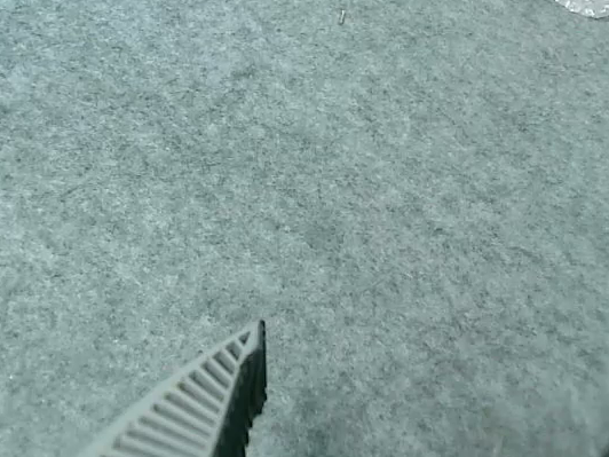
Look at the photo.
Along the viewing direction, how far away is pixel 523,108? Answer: Pixel 523,108 sits about 0.218m away.
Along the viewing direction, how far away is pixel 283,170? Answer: Pixel 283,170 sits about 0.178m away.
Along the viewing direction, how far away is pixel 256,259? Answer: Pixel 256,259 sits about 0.160m away.
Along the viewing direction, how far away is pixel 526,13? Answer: Pixel 526,13 sits about 0.248m away.
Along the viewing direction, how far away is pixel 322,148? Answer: Pixel 322,148 sits about 0.185m away.
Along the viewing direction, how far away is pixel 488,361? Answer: Pixel 488,361 sits about 0.163m away.
